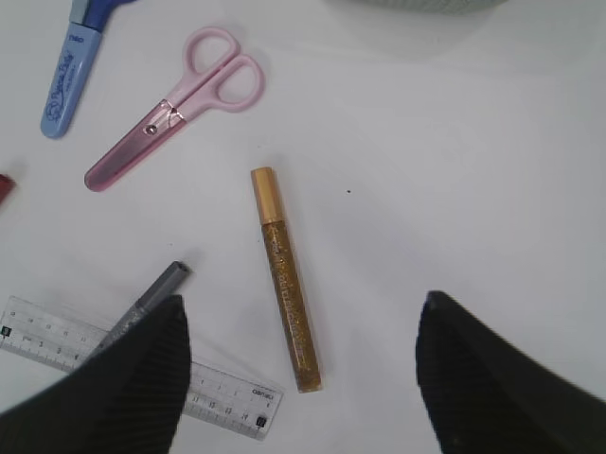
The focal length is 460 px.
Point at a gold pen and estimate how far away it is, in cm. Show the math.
Pixel: (280, 257)
Edge pixels: (260, 169), (311, 391)
Size in the image = sqrt((311 - 260)^2 + (391 - 169)^2) = 228 px
True size ≈ 12.8 cm
Distance from the camera = focal length * true size / size in the image = 460 * 12.8 / 228 = 25.8 cm
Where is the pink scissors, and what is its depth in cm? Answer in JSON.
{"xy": [194, 95], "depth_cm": 27.3}
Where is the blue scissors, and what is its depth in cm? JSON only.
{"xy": [89, 16], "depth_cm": 27.4}
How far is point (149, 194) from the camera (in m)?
0.277
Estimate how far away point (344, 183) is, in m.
0.272
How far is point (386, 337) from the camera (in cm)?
26.9
